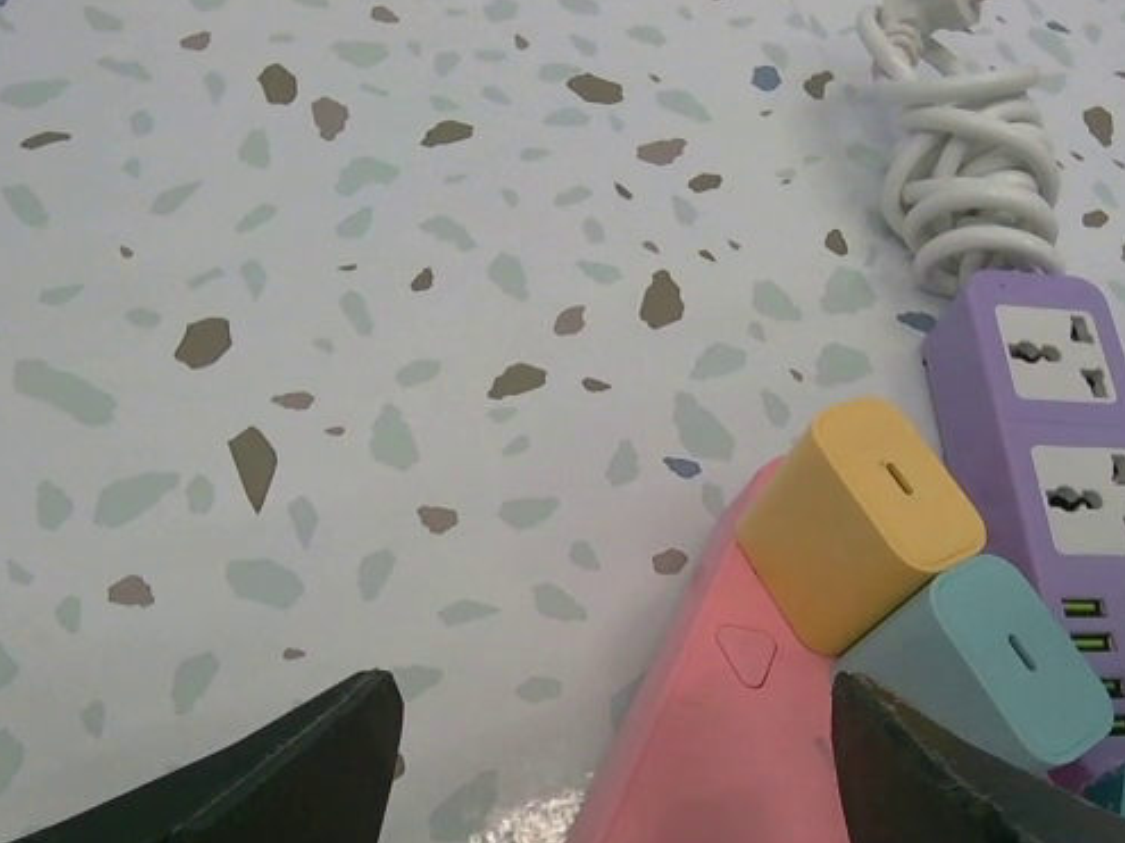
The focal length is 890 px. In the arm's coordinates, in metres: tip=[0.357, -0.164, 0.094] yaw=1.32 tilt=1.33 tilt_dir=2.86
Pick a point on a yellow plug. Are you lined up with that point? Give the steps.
Yellow plug: at (862, 514)
Where the gripper would land if lowered vertically: (580, 796)
Error right in the image ~ 0.049 m
Error up in the image ~ 0.042 m
Image right, in the arm's axes = (cos(yaw), sin(yaw)) = (cos(1.32), sin(1.32)) = (0.248, 0.969)
Image up, in the arm's axes = (-sin(yaw), cos(yaw)) = (-0.969, 0.248)
Move = error right * image right + error up * image up = 0.049 * (0.248, 0.969) + 0.042 * (-0.969, 0.248) = (-0.029, 0.058) m
New position = tip + move = (0.357, -0.164) + (-0.029, 0.058) = (0.328, -0.106) m
Length of the move = sqrt((-0.029)**2 + 0.058**2) = 0.065 m
Lined up (within 0.02 m)? 0.065 >= 0.02, so no
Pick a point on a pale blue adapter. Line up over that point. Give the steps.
Pale blue adapter: at (978, 653)
Where the gripper would land if lowered vertically: (580, 796)
Error right in the image ~ 0.070 m
Error up in the image ~ 0.014 m
Image right, in the arm's axes = (cos(yaw), sin(yaw)) = (cos(1.32), sin(1.32)) = (0.248, 0.969)
Image up, in the arm's axes = (-sin(yaw), cos(yaw)) = (-0.969, 0.248)
Move = error right * image right + error up * image up = 0.070 * (0.248, 0.969) + 0.014 * (-0.969, 0.248) = (0.004, 0.071) m
New position = tip + move = (0.357, -0.164) + (0.004, 0.071) = (0.361, -0.093) m
Length of the move = sqrt(0.004**2 + 0.071**2) = 0.071 m
Already lined up (within 0.02 m)? 0.071 >= 0.02, so no
